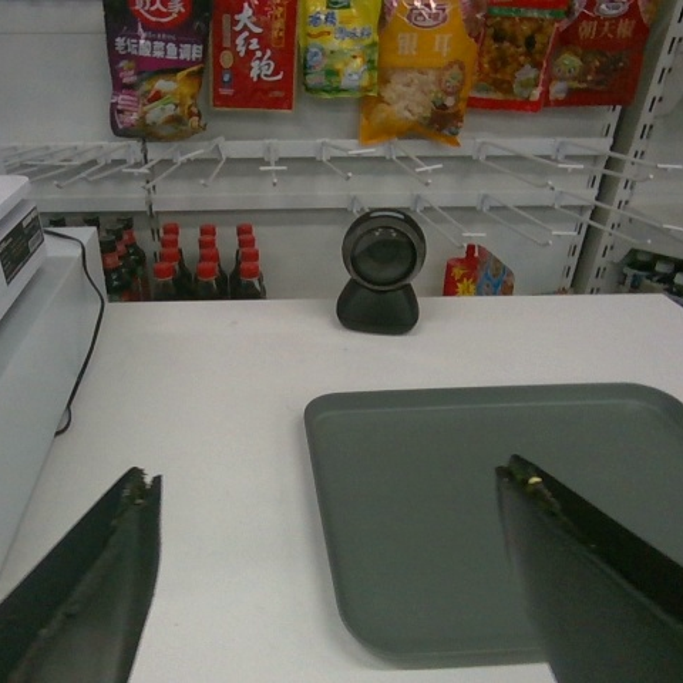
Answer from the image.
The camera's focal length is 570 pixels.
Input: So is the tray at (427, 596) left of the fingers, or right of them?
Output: right
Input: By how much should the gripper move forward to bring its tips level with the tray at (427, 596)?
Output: 154 millimeters
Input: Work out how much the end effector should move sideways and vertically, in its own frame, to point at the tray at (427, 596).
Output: 89 millimeters to the right, then 245 millimeters down
